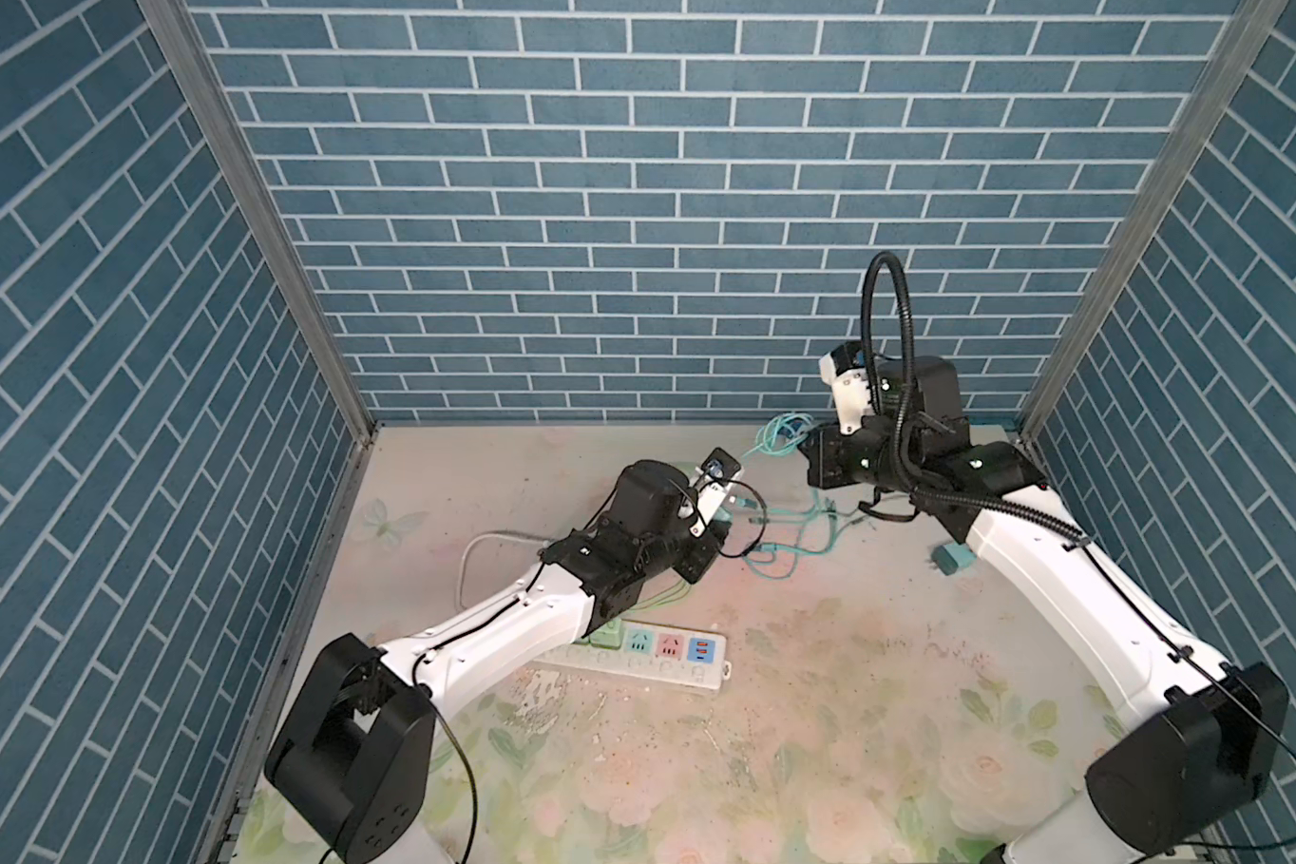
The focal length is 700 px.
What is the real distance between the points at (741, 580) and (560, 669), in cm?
29.1
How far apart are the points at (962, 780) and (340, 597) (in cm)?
88.3
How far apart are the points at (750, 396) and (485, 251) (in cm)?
50.3
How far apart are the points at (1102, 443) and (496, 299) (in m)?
0.96
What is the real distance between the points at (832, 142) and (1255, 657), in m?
0.79
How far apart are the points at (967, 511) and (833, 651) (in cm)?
45.7
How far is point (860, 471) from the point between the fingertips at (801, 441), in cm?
13.2
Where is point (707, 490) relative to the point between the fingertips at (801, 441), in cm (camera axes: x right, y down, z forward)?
-11.5, 5.7, -8.3
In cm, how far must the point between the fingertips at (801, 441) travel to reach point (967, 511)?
28.2
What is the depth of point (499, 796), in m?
0.84
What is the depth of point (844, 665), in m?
0.96
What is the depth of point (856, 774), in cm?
85.9
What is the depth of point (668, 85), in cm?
84.7
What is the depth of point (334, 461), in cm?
119.7
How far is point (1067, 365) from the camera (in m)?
1.17
